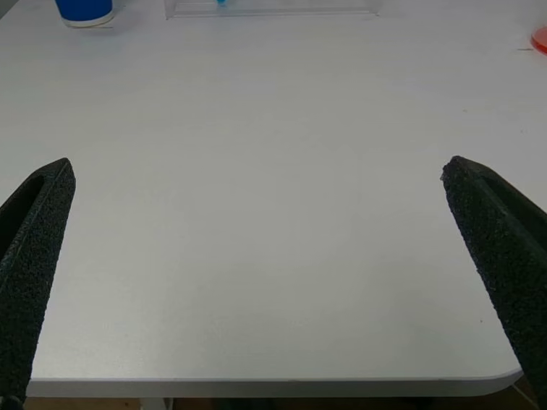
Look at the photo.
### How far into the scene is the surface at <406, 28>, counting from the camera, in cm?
51.4 cm

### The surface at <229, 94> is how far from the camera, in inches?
16.0 in

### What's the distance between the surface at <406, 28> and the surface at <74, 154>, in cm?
37.5 cm

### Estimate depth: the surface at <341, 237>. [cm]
28.9 cm

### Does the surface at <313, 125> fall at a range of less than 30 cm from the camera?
Nope

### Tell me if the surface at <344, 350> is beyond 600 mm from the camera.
Nope

